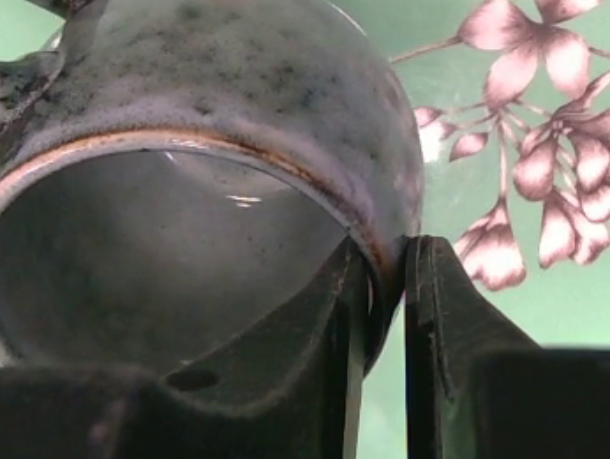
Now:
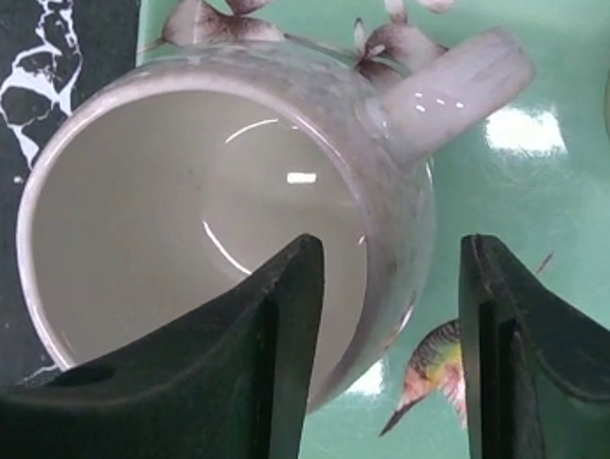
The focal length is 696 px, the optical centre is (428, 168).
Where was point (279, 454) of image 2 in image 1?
on the gripper
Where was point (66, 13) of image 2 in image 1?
out of view
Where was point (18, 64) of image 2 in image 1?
out of view
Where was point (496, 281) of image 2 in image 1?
on the gripper
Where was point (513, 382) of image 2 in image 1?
on the gripper
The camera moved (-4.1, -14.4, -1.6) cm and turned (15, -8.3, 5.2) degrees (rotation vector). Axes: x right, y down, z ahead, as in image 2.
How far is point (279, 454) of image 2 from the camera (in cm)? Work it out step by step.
Match in image 1: it moves with the camera, so can't triangulate
Depth by eye ~ 10.2 cm
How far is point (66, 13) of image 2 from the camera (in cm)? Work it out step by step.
Match in image 1: out of view, so can't triangulate
Depth by eye ~ 22.6 cm
